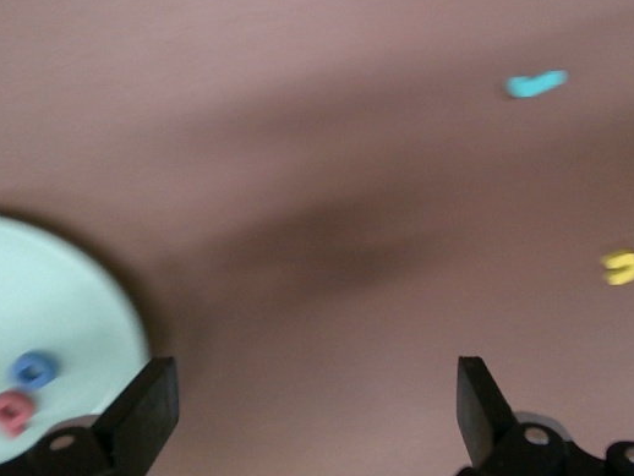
Q: How far sideways must you move the gripper to be aligned with the green plate seen at (27, 280) (centimetres)? Digits only. Use signs: + is right.
A: -18.8
Q: Would a 5 cm advance of the TCP along its approach vector fall short of the green plate seen at (27, 280)?
A: yes
